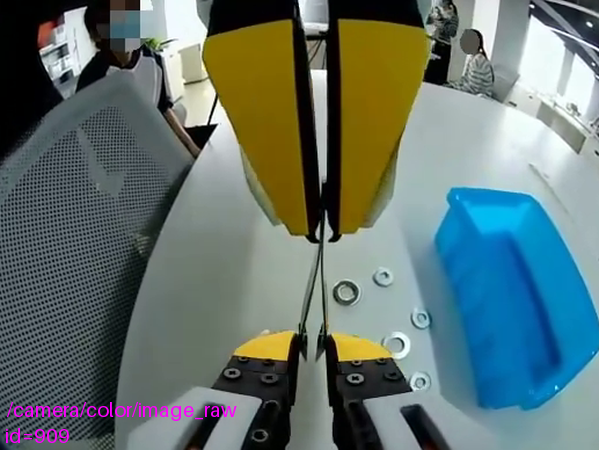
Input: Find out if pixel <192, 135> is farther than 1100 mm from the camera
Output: No.
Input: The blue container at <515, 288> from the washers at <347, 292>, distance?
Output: 159 mm.
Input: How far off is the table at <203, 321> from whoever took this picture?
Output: 150 mm.
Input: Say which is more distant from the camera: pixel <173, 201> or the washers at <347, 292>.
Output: Pixel <173, 201>.
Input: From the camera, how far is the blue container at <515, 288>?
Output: 150 mm.
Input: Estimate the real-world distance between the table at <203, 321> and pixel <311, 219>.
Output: 140 mm.
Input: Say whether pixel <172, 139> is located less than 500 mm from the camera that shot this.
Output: Yes.
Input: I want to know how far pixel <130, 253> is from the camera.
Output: 194 mm.
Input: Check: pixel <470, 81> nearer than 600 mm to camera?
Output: No.
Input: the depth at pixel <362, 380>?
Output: 65 mm.
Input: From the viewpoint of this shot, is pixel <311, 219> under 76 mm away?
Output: Yes.
